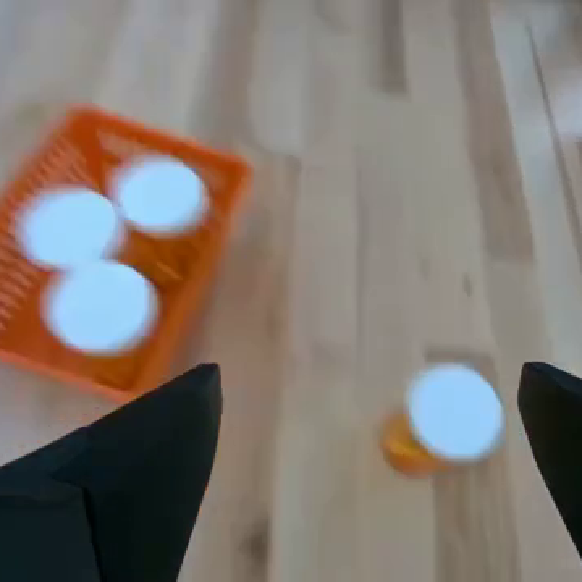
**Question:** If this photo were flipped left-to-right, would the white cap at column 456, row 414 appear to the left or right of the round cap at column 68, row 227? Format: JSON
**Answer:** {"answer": "left"}

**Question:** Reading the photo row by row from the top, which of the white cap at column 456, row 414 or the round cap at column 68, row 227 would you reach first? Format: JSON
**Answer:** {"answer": "the round cap"}

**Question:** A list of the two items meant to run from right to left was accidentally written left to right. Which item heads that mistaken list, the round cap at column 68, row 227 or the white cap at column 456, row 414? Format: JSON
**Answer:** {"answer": "the round cap"}

